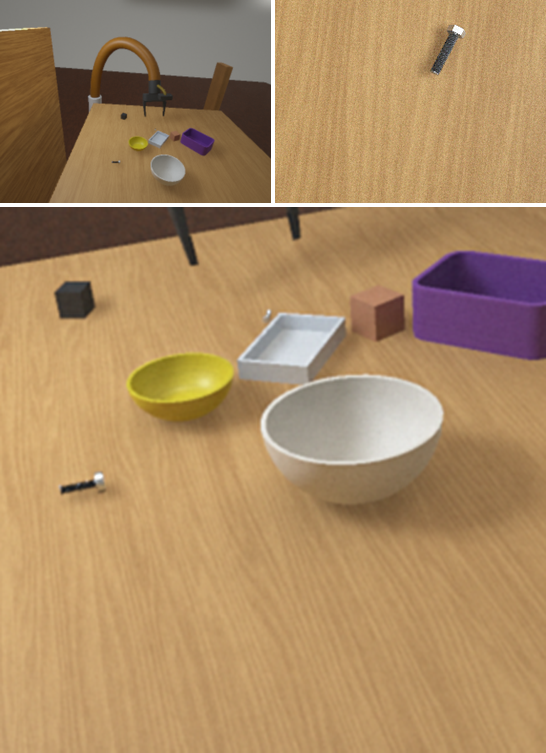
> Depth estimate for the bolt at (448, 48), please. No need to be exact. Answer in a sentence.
The scene depth at the bolt at (448, 48) is 0.17 meters.
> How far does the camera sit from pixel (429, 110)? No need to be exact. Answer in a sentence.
Pixel (429, 110) lies at roughly 0.17 meters from the camera.
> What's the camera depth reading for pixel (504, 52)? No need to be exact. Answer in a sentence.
The range from the camera to pixel (504, 52) is 0.17 meters.
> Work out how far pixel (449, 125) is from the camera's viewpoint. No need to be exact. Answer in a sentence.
The distance between the lens and pixel (449, 125) is 0.17 meters.
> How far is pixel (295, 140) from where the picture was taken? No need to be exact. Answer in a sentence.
Pixel (295, 140) is at a depth of 0.16 meters.
